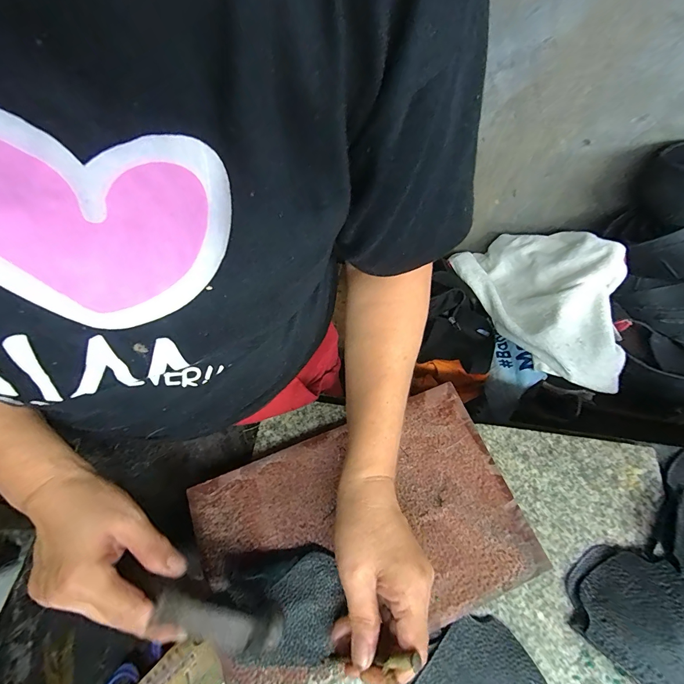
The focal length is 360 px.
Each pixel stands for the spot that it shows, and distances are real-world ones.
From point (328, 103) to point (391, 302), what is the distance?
0.613ft

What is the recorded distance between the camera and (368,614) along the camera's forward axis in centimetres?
23.9

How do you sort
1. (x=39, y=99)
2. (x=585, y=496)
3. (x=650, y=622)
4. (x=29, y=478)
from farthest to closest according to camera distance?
(x=585, y=496), (x=650, y=622), (x=29, y=478), (x=39, y=99)

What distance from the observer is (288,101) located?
0.464ft

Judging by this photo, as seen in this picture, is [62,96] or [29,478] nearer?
[62,96]

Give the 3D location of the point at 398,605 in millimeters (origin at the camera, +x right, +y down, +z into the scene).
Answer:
(37, 172, 232)

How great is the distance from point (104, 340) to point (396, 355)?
8.18 inches

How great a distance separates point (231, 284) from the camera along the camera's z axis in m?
0.183

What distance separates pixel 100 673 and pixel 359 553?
0.867ft

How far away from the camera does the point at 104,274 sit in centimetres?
17.4

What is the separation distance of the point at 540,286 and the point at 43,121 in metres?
0.692

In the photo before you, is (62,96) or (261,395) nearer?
(62,96)

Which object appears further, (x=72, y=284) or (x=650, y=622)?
(x=650, y=622)

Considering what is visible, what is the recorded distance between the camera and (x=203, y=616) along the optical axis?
215mm

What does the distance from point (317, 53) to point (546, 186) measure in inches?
27.53

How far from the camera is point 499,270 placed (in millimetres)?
713

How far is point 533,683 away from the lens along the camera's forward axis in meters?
0.277

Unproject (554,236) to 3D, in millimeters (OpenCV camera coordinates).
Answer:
(387, -192, 648)

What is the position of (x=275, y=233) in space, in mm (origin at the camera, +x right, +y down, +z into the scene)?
(-33, -54, 179)

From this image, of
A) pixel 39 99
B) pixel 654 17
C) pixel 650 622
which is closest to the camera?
pixel 39 99

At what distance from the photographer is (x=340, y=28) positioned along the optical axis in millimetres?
128

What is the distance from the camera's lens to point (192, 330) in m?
0.199

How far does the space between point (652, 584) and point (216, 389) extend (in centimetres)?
39.6
